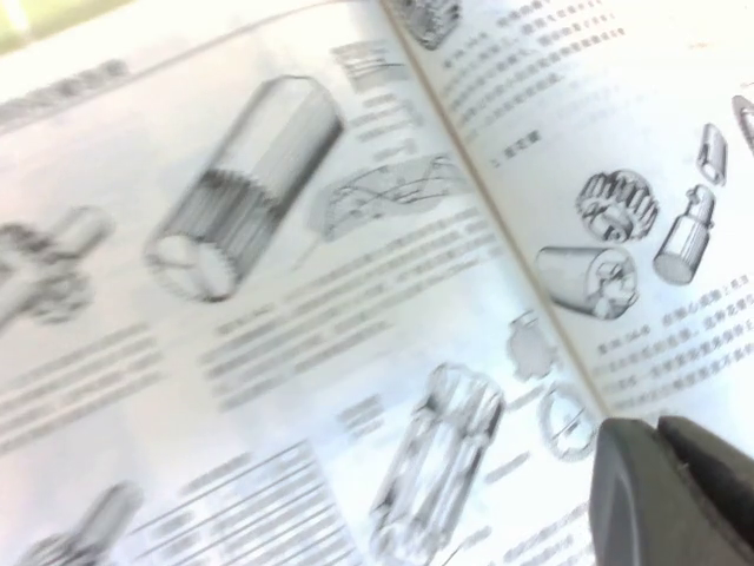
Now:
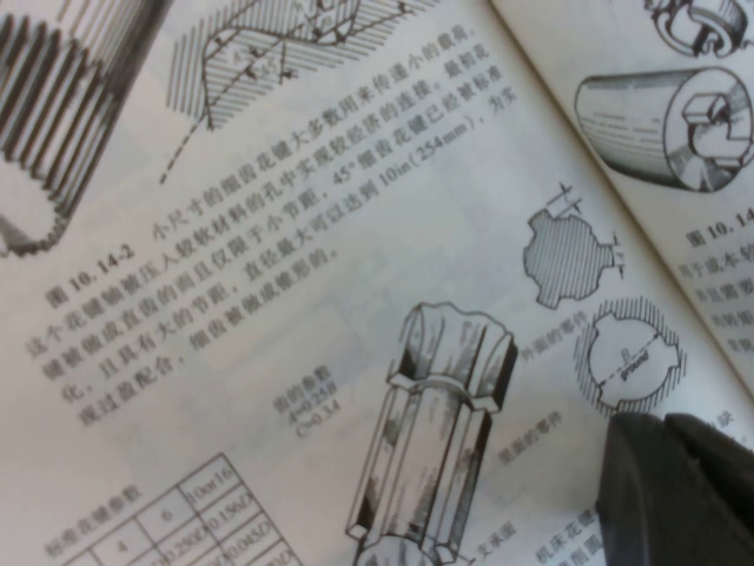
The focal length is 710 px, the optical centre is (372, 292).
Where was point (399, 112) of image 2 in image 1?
[439, 247]
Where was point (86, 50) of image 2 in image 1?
[263, 192]
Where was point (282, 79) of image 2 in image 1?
[373, 219]
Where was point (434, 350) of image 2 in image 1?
[450, 396]
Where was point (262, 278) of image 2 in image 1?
[345, 334]
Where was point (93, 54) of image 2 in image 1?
[268, 195]
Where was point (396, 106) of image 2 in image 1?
[437, 243]
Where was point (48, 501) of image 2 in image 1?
[194, 454]
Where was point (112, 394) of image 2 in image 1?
[243, 394]
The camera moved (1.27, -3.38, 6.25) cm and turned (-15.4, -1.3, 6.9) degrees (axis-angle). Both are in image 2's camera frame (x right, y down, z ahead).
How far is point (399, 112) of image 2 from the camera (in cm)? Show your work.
Same point in image 1: (439, 247)
Lens distortion: small
Corrected for the turn = (439, 247) rotated by (15.4, 1.3, -6.9) degrees = (441, 38)
Disparity in y = 38 - 112 = -74 px
Pixels from centre = 38 - 292 = -254 px
Depth = (focal length * move down - pixels from centre * move ahead) / disparity = (710 * (-3.38) - (-254) * 6.25) / (-74) = (-2399.8 - (-1587.5)) / (-74) = -812.3 / (-74) = 11.0 cm
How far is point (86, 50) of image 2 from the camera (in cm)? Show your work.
Same point in image 1: (263, 192)
Lens distortion: small
Corrected for the turn = (263, 192) rotated by (15.4, 1.3, -6.9) degrees = (248, 0)
Disparity in x = 248 - 86 = 162 px
Pixels from centre = 248 - 372 = -124 px
Depth = (focal length * move right - pixels from centre * move ahead) / disparity = (710 * 1.27 - (-124) * 6.25) / 162 = (901.7 - (-775)) / 162 = 1676.7 / 162 = 10.3 cm
